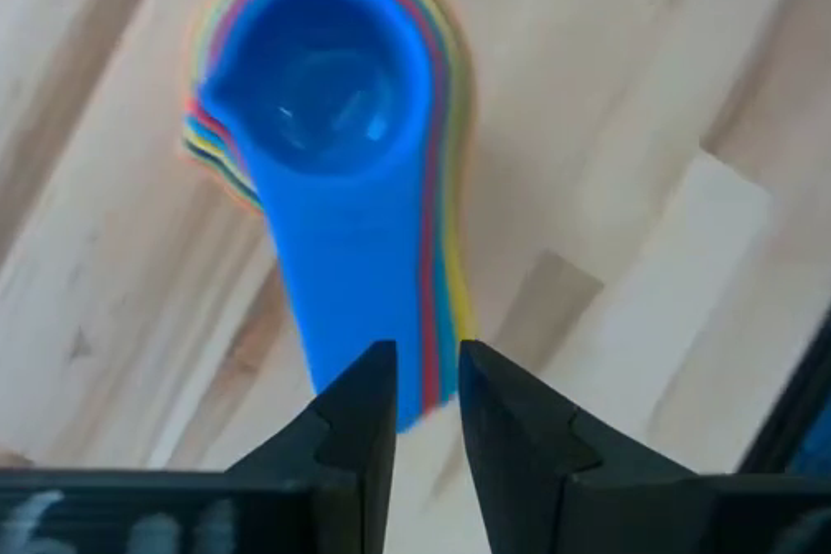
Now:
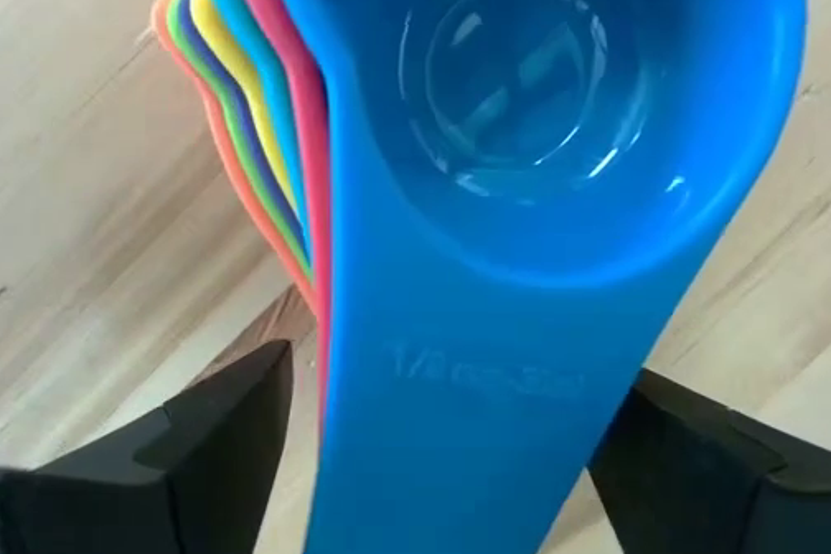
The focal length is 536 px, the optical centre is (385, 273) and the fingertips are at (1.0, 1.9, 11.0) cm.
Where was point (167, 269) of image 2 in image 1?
[205, 262]
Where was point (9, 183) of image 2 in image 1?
[107, 239]
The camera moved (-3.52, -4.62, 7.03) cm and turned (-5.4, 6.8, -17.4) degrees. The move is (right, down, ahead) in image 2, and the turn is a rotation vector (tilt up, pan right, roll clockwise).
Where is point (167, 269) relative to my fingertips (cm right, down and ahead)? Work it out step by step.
In image 1: (205, 262)
Lens distortion: small
Corrected for the turn = (205, 262) rotated by (5.4, -6.8, 17.4) degrees = (150, 143)
Disparity in y = 143 - 269 = -126 px
Pixels from centre = 143 - 273 = -130 px
Depth = (focal length * move down - pixels from centre * move ahead) / disparity = (536 * (-4.62) - (-130) * 7.03) / (-126) = (-2476.32 - (-913.9)) / (-126) = -1562.42 / (-126) = 12.4 cm
Right of the camera = (x - centre x) * depth / focal length = (167 - 385) * 12.4 / 536 = -5.0 cm
Down from the camera = (y - centre y) * depth / focal length = (269 - 273) * 12.4 / 536 = -0.1 cm
Offset = (right, down, depth) - fingertips = (-5.0, -0.1, 12.4) - (1.0, 1.9, 11.0) = (-6.0, -2.0, 1.4) cm
If I closed now, would that point be between the fingertips? no
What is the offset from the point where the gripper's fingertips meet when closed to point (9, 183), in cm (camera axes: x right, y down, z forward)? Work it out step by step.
In image 1: (107, 239)
Lens distortion: small
Corrected for the turn = (107, 239) rotated by (5.4, -6.8, 17.4) degrees = (49, 85)
Disparity in y = 85 - 183 = -98 px
Pixels from centre = 85 - 273 = -188 px
Depth = (focal length * move down - pixels from centre * move ahead) / disparity = (536 * (-4.62) - (-188) * 7.03) / (-98) = (-2476.32 - (-1321.64)) / (-98) = -1154.68 / (-98) = 11.8 cm
Right of the camera = (x - centre x) * depth / focal length = (9 - 385) * 11.8 / 536 = -8.3 cm
Down from the camera = (y - centre y) * depth / focal length = (183 - 273) * 11.8 / 536 = -2.0 cm
Offset = (right, down, depth) - fingertips = (-8.3, -2.0, 11.8) - (1.0, 1.9, 11.0) = (-9.3, -3.9, 0.8) cm
If I closed now, would that point be between the fingertips? no
